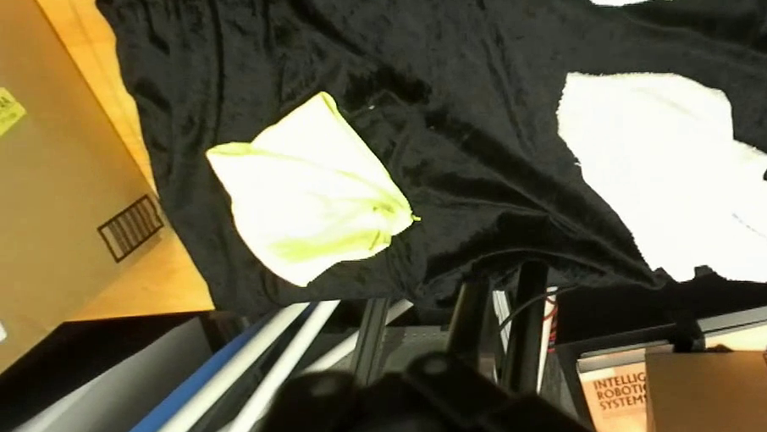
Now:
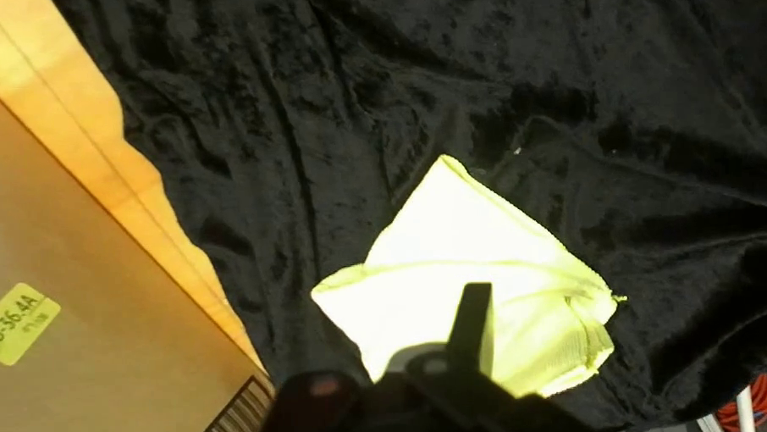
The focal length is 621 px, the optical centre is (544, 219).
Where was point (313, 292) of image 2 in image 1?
[208, 152]
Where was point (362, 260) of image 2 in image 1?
[249, 141]
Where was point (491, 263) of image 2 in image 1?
[336, 171]
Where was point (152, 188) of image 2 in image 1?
[105, 43]
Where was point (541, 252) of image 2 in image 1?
[372, 173]
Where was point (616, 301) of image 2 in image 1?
[413, 219]
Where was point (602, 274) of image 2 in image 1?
[408, 200]
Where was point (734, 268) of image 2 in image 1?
[492, 221]
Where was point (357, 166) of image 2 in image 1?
[262, 79]
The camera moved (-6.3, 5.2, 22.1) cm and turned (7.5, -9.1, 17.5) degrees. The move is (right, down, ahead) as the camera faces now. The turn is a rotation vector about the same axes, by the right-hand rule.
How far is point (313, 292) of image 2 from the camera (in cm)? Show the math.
In image 1: (208, 152)
Lens distortion: small
Without the rotation = (208, 152) rotated by (-7.5, 9.1, -17.5) degrees = (332, 317)
Parallax in y = 317 - 292 = 25 px
Pixels from centre = 317 - 219 = 98 px
Depth = (focal length · move down - pixels from centre · move ahead) / parallax = (621 · 5.2 - 98 · 22.1) / 25 = (3229.2 - 2165.8) / 25 = 1063.4 / 25 = 42.5 cm
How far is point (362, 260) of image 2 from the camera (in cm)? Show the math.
In image 1: (249, 141)
Lens distortion: small
Without the rotation = (249, 141) rotated by (-7.5, 9.1, -17.5) degrees = (364, 296)
Parallax in y = 296 - 260 = 36 px
Pixels from centre = 296 - 219 = 77 px
Depth = (focal length · move down - pixels from centre · move ahead) / parallax = (621 · 5.2 - 77 · 22.1) / 36 = (3229.2 - 1701.7) / 36 = 1527.5 / 36 = 42.4 cm
